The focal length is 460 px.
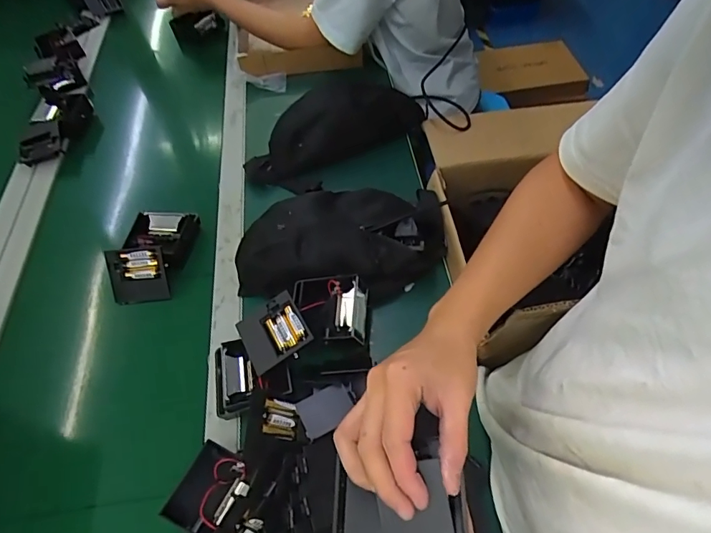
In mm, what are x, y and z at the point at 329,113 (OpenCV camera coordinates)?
(-44, -257, 774)

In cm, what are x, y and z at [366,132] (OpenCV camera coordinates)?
(2.0, -23.5, 80.1)

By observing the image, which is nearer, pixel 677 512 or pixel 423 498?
pixel 677 512

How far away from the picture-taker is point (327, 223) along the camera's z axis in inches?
24.22

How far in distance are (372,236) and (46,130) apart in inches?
26.95

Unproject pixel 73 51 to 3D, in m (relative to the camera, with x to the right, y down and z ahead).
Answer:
(-0.623, -0.477, 1.035)

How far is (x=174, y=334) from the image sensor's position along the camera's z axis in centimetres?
71.4

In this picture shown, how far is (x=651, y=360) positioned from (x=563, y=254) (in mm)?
160

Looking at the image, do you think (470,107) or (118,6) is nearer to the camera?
(470,107)

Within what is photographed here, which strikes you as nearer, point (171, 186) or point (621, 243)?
point (621, 243)

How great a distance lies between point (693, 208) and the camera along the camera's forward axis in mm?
234

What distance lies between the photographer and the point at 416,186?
0.761 metres

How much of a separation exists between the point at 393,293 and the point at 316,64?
0.588 metres

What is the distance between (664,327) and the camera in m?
0.248

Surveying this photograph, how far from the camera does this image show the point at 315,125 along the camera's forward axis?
77.1 centimetres

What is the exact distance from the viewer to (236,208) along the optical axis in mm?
766

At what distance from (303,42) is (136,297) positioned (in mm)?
586

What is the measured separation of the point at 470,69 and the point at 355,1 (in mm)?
373

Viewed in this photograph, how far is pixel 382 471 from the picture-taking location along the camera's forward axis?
0.283 meters

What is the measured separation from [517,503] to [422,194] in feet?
1.522

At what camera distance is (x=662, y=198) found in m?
0.263

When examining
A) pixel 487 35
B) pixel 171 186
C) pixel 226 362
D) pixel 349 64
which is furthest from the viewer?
pixel 487 35

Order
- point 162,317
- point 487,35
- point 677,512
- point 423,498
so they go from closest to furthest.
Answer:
point 677,512
point 423,498
point 162,317
point 487,35
